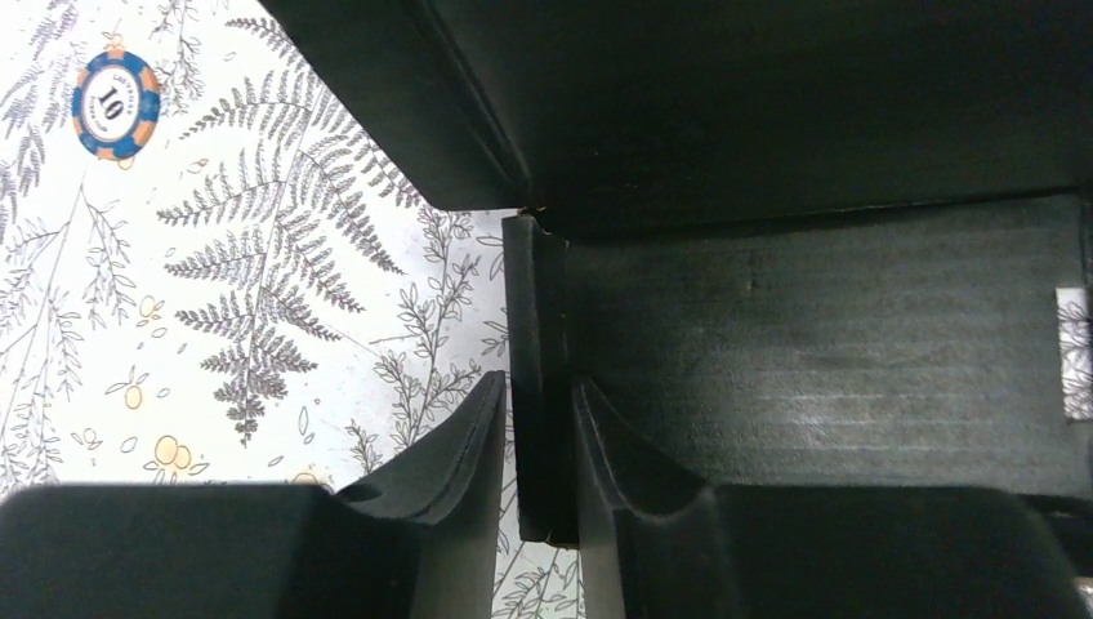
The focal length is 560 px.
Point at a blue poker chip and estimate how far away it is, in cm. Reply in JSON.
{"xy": [115, 97], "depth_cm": 20.1}
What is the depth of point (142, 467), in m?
0.200
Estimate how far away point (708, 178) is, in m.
0.123
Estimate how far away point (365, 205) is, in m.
0.175
